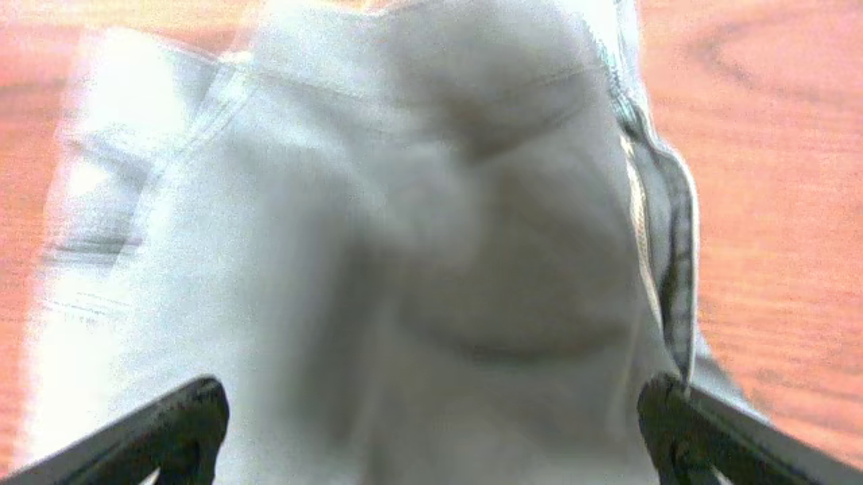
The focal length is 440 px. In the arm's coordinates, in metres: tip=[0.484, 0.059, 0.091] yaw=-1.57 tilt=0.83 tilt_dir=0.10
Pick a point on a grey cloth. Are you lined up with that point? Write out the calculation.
Grey cloth: pixel (360, 201)
Going straight down, the gripper lands at: (456, 405)
Offset right in the picture ≈ -0.049 m
Offset up in the picture ≈ 0.099 m
Picture right, in the arm's axes = (cos(yaw), sin(yaw)) = (cos(-1.57), sin(-1.57)) = (0.001, -1.000)
Picture up, in the arm's axes = (-sin(yaw), cos(yaw)) = (1.000, 0.001)
Move = offset right · picture right + offset up · picture up = -0.049 · (0.001, -1.000) + 0.099 · (1.000, 0.001) = (0.099, 0.049) m
New position = tip + move = (0.484, 0.059) + (0.099, 0.049) = (0.583, 0.108) m
Distance to move = √(0.099² + 0.049²) = 0.110 m
Lined up (within 0.02 m)? 0.110 ≥ 0.02, so no
